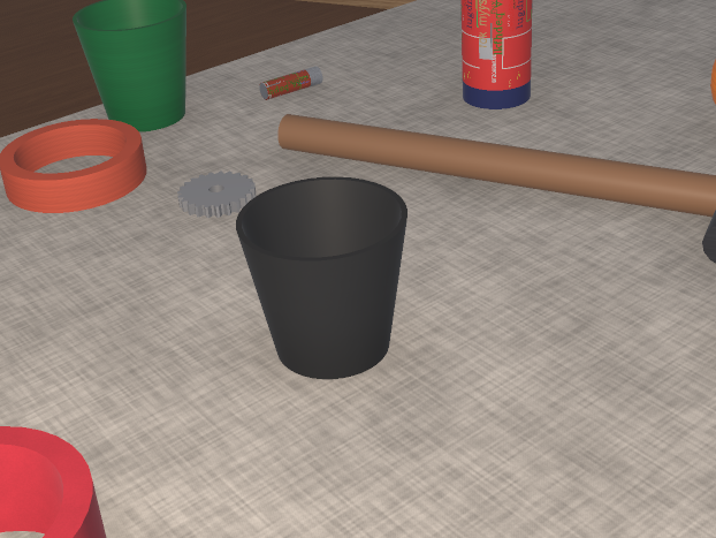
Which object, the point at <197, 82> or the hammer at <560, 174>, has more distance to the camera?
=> The point at <197, 82>
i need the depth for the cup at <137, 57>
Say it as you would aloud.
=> Seventy-eight centimetres
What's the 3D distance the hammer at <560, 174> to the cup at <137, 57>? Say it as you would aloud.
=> Thirty-one centimetres
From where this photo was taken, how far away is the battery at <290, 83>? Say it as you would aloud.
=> Eighty-six centimetres
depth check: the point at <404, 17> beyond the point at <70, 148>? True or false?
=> True
